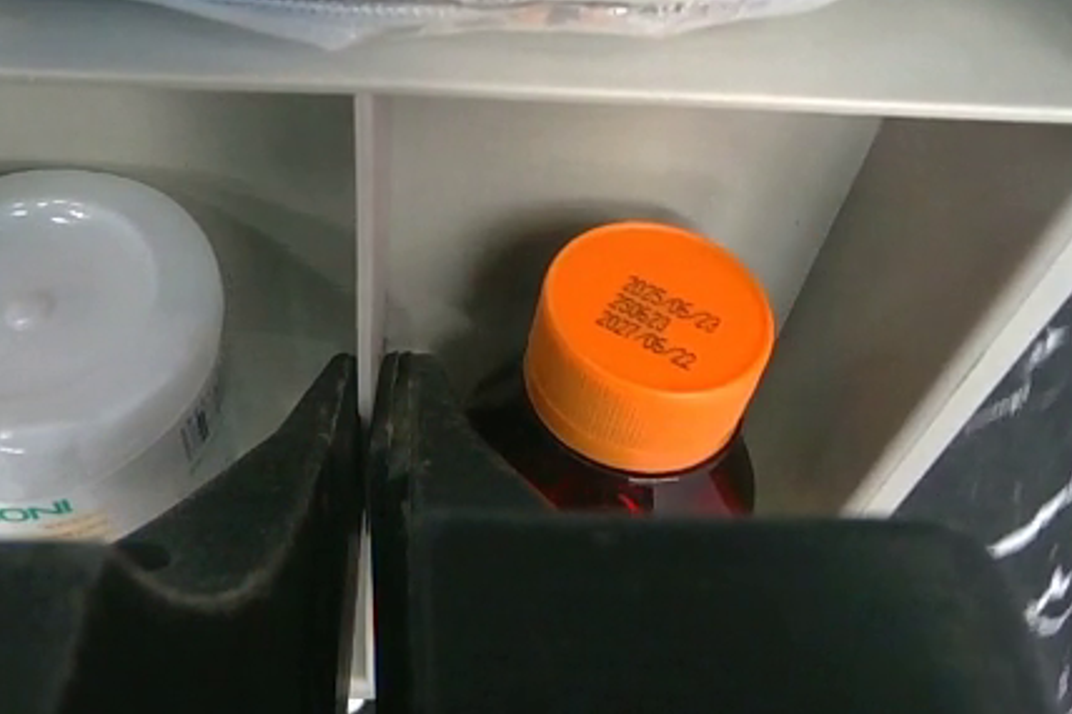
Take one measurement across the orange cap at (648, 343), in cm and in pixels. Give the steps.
Actual span ~ 3.1 cm
Opposite edges: (608, 464), (686, 231)
Span in pixels = sqrt((686 - 608)**2 + (464 - 231)**2) = 246 px
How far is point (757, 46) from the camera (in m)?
0.088
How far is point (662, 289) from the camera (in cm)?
11.6
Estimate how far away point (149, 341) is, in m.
0.106
